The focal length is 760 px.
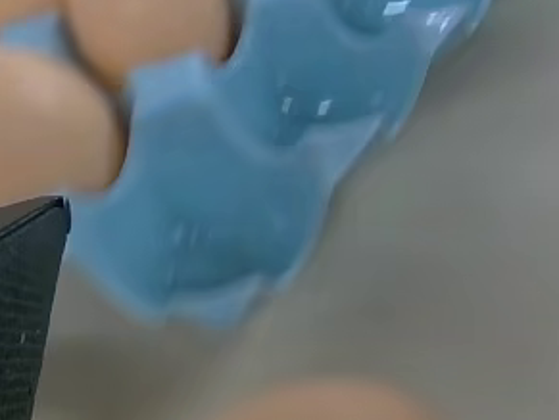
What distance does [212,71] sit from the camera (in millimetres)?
176

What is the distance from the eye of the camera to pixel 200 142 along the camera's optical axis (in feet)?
0.558

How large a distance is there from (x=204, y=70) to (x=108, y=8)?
0.114 ft

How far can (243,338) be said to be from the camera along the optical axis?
167 millimetres

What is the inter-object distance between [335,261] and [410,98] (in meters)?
0.044

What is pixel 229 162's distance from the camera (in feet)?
0.565

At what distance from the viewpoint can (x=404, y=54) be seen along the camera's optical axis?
7.40 inches

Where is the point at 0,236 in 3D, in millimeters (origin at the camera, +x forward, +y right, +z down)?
(80, -30, 3)

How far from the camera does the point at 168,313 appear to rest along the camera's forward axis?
146 mm

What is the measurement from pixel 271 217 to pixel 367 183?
0.037m

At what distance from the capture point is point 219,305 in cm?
13.0

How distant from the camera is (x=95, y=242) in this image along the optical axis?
151 millimetres

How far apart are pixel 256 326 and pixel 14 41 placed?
9.5cm

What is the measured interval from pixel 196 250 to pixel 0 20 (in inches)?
3.55

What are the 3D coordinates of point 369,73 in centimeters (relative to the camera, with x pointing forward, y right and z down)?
(19.5, 2.3, -3.5)

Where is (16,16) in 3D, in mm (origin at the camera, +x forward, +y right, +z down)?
(200, -71, -52)

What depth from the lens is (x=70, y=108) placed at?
6.38 inches
